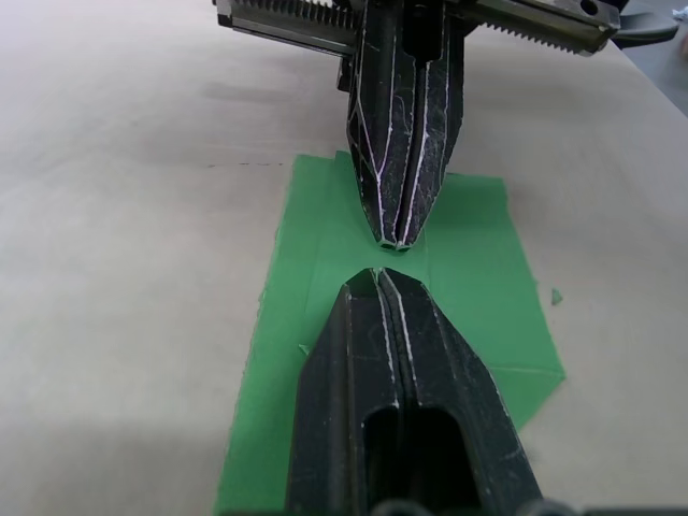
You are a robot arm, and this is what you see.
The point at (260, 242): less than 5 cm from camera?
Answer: no
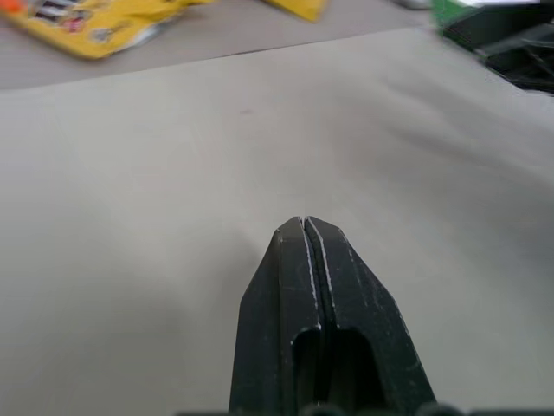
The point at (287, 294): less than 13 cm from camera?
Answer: yes
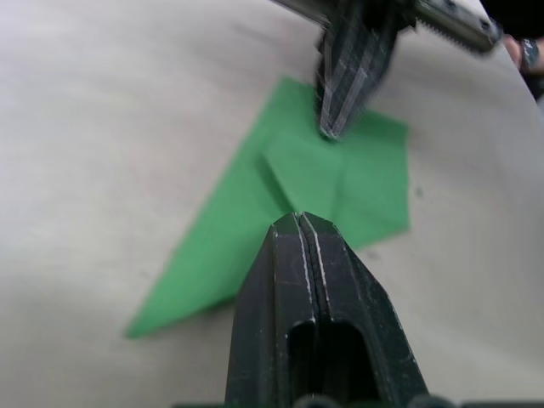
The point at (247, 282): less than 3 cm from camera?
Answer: no
